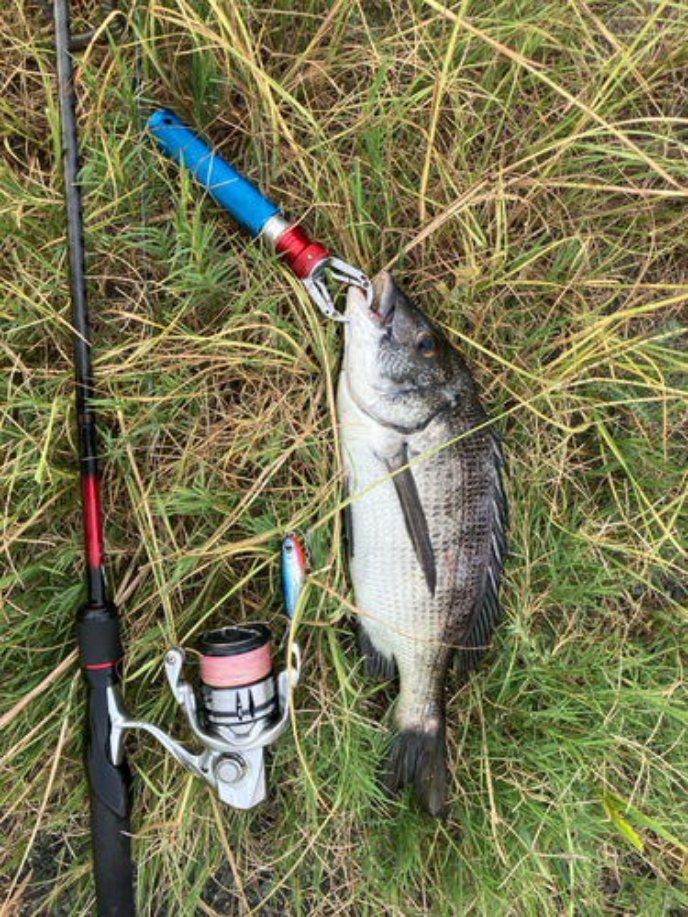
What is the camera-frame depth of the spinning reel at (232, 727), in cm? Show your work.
Edge pixels: (108, 714), (289, 714)
True size across the view ≈ 12.2 cm
Size in the image = 289 − 108 = 181 px
Focal length ≈ 720 px
Depth = focal length × true size / size in the image = 720 × 12.2 / 181 = 48.5 cm
